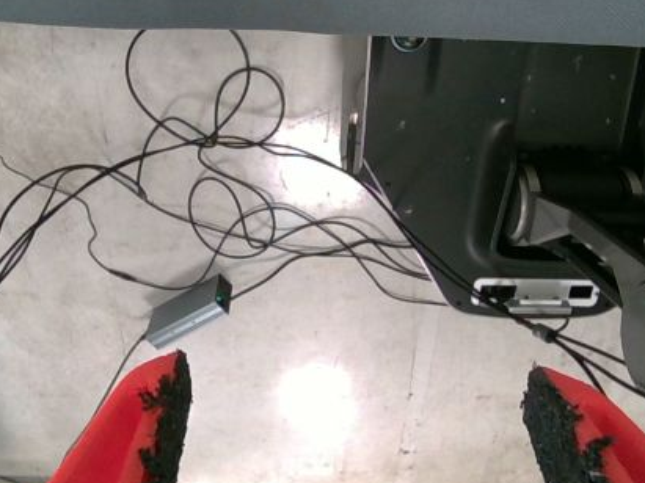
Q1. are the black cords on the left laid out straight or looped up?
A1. loosely looped and tangled

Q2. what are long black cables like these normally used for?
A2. carrying power or data

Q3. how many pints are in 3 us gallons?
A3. there are 24 us pints in 3 us gallons.

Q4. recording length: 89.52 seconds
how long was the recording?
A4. 89.52 seconds

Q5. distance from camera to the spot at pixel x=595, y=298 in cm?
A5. 103

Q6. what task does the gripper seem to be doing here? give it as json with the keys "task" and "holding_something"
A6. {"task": "unclear, the open gripper is just facing the floor and some equipment", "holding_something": false}

